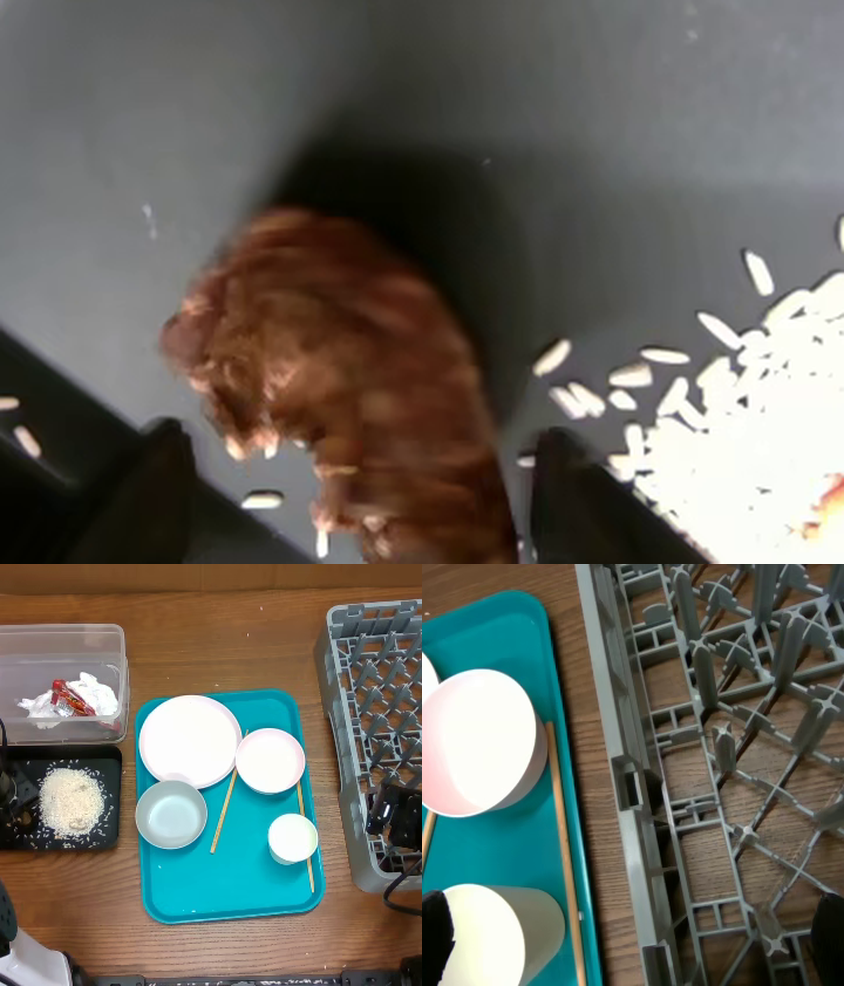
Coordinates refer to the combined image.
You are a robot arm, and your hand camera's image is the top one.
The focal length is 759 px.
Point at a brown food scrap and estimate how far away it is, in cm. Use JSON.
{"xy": [326, 381], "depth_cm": 8.9}
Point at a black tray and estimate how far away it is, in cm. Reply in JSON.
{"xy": [596, 26], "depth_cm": 9.3}
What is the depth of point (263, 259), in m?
0.095
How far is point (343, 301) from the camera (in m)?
0.092
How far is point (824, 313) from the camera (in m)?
0.101
